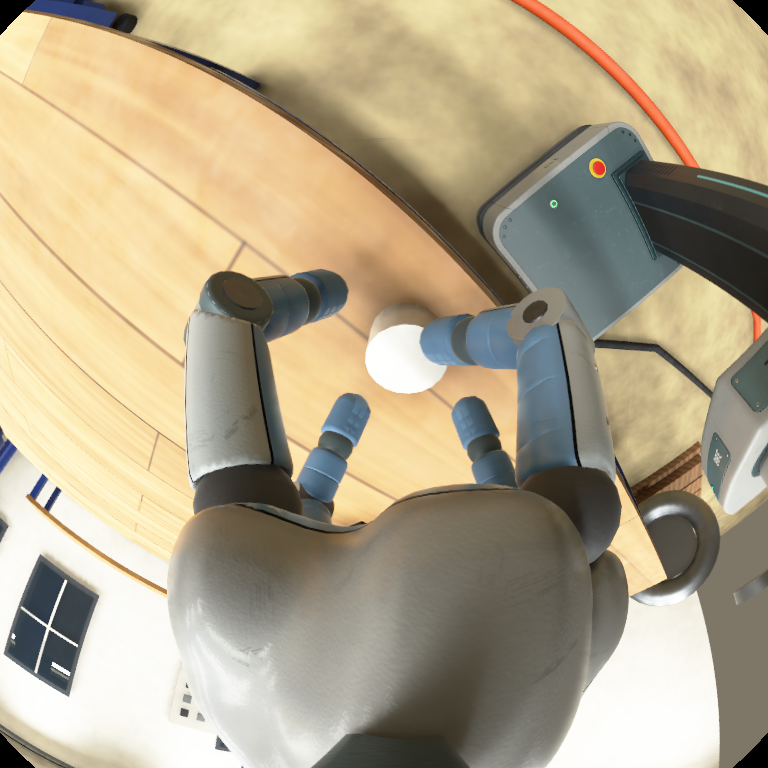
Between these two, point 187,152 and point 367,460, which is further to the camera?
point 367,460

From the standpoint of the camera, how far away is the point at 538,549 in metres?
0.027

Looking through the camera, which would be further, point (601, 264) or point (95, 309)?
point (601, 264)

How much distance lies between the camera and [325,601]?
0.104 feet

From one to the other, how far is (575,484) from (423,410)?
0.588ft

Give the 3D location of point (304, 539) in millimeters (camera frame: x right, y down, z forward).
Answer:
(-12, 24, 43)

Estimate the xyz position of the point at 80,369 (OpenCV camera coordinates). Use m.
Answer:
(-0.333, -0.016, 0.227)

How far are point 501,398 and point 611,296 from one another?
2.365ft

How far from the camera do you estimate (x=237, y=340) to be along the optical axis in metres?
0.066

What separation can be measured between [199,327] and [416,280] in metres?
0.125

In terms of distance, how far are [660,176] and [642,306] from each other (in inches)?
28.20

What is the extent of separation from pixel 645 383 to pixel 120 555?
686.8 centimetres

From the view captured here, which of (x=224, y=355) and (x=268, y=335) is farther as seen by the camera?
(x=268, y=335)

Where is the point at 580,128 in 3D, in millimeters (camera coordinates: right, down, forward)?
(513, -667, 505)

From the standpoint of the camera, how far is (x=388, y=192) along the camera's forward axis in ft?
0.530

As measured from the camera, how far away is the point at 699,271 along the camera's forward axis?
1.283 feet

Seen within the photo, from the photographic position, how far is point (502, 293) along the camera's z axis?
3.083 feet

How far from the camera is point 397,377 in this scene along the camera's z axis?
0.565 ft

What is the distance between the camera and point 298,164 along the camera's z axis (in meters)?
0.128

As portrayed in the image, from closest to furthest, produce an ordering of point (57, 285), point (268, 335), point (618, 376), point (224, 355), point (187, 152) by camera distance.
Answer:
1. point (224, 355)
2. point (268, 335)
3. point (187, 152)
4. point (57, 285)
5. point (618, 376)

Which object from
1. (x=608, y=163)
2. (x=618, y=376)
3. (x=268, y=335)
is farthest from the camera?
(x=618, y=376)

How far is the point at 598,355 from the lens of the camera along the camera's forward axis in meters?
1.040

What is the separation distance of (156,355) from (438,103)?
35.34 inches
